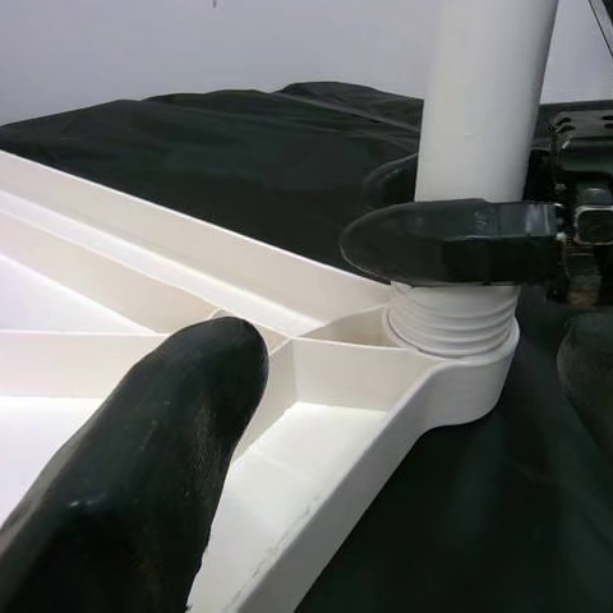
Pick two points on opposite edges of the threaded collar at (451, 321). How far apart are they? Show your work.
True size ≈ 4.9 cm
Edges: (383, 320), (516, 322)
Size in pixels = √((516 - 383)² + (322 - 320)²) = 133 px
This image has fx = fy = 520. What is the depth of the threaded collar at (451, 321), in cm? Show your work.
Distance = focal length · true size / size in pixels = 520 · 4.9 / 133 = 19.2 cm
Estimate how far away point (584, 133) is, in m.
0.150
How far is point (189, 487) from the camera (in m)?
0.067
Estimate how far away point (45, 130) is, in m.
0.507
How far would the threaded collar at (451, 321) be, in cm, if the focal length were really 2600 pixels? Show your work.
Distance = focal length · true size / size in pixels = 2600 · 4.9 / 133 = 95.8 cm
